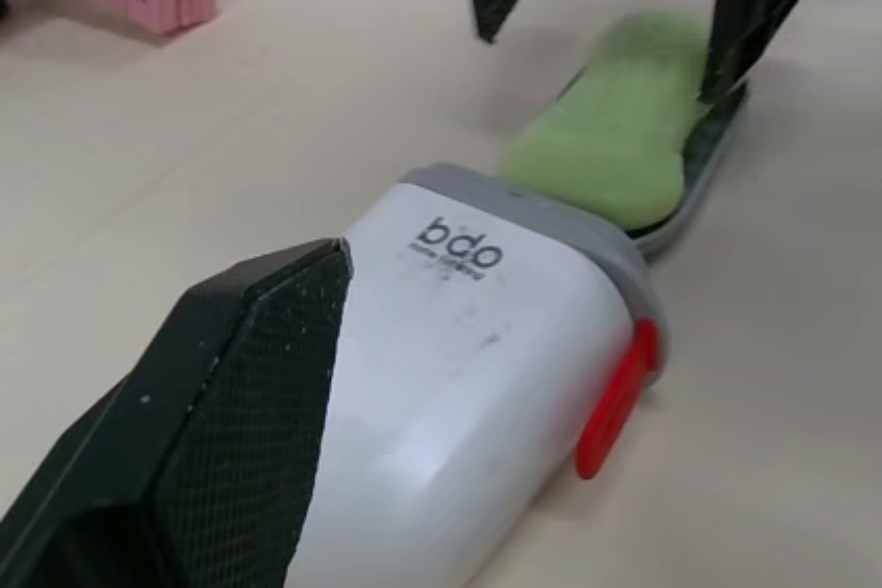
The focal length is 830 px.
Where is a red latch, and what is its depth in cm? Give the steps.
Location: (614, 407)
Endpoints: (582, 476), (654, 327)
Size in pixels = sqrt((654 - 582)^2 + (476 - 327)^2) = 165 px
Actual size: about 3.1 cm
Distance from the camera = focal length * actual size / size in pixels = 830 * 3.1 / 165 = 15.6 cm
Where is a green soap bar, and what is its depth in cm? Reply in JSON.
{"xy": [605, 147], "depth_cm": 19.4}
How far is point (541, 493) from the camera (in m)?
0.15
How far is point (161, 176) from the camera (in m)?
0.24
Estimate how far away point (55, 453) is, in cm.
6.0
